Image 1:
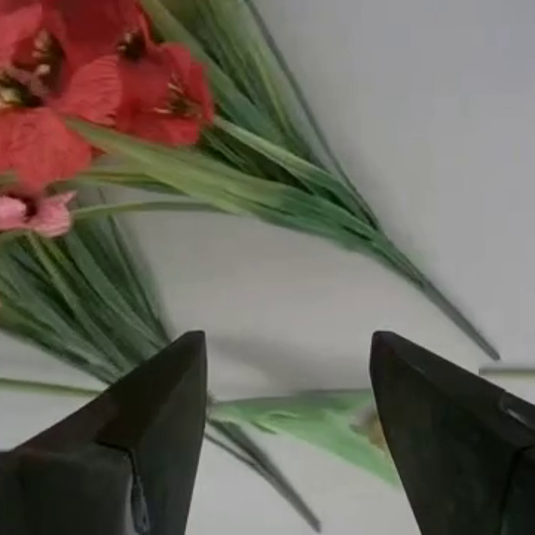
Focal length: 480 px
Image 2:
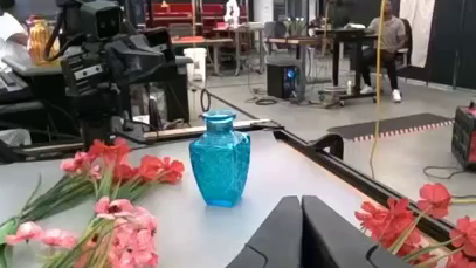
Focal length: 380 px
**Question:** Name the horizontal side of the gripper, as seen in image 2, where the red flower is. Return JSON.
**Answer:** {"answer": "right"}

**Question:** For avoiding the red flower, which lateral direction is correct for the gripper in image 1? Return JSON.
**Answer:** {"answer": "right"}

